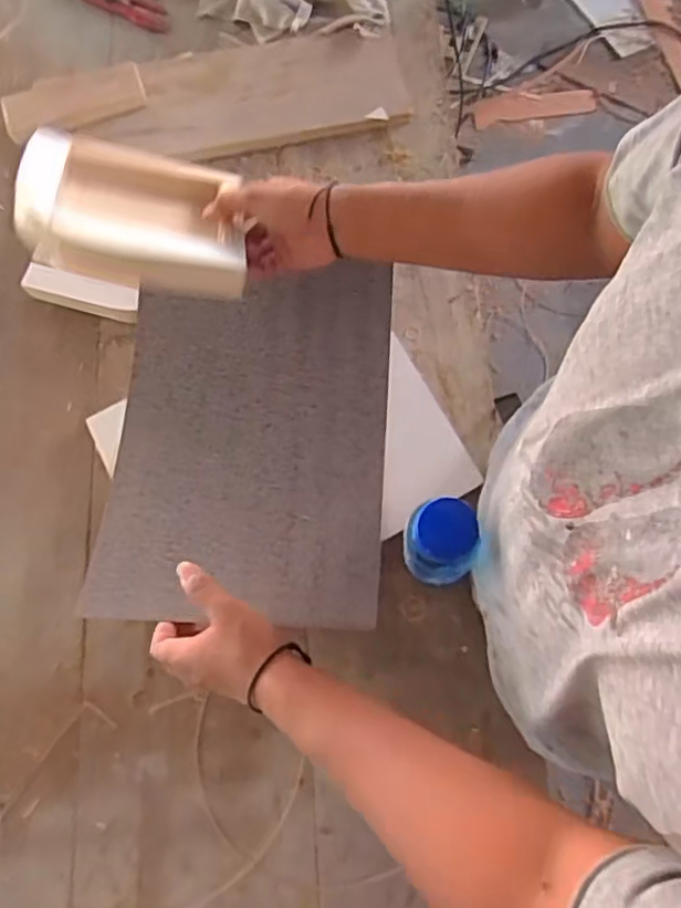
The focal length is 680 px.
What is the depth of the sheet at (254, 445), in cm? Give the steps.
Endpoints: (291, 274), (291, 627)
Real size ≈ 33.1 cm
Apparent size = 627 - 274 = 353 px
Distance = focal length * real size / apparent size = 680 * 33.1 / 353 = 63.8 cm
